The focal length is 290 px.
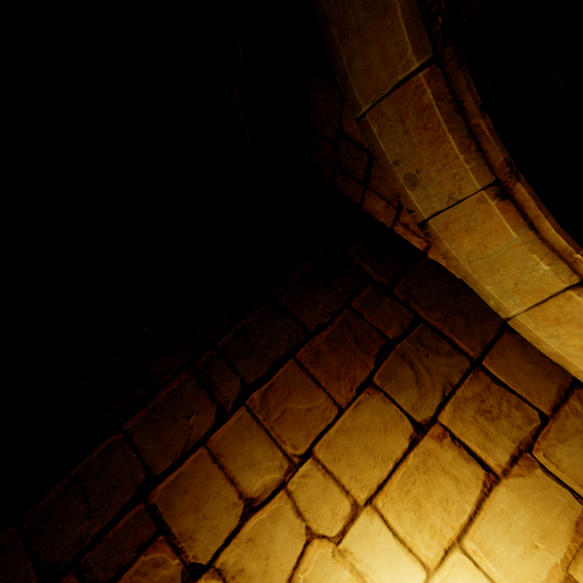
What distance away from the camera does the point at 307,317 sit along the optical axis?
1.79 meters

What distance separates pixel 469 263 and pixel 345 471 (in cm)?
126

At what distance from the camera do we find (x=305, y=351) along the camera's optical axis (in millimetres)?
1708

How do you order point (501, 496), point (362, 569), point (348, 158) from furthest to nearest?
point (348, 158), point (501, 496), point (362, 569)

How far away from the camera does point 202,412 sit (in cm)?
161

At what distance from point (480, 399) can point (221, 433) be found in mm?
1402

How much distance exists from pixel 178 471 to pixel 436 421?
136 cm

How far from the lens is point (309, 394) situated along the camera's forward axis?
1.61m

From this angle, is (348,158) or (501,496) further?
(348,158)

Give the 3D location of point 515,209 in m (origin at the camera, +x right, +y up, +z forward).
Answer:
(0.92, 0.33, 1.19)

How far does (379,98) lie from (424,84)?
0.76ft

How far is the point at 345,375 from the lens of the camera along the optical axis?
164 cm

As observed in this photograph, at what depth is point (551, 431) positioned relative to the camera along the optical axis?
1.48 metres

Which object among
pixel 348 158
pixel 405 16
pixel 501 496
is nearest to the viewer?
pixel 405 16

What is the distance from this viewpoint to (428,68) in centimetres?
108

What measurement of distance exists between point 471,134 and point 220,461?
186 cm

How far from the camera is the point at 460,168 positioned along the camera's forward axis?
1.25 m

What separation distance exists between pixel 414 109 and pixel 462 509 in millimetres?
1827

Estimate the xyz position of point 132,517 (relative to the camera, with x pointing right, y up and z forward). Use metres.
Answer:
(-0.78, -1.11, 1.42)

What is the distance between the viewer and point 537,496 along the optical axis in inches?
54.2

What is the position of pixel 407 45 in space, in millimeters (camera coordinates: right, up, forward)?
(432, 915, 1083)

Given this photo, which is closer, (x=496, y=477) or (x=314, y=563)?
(x=314, y=563)
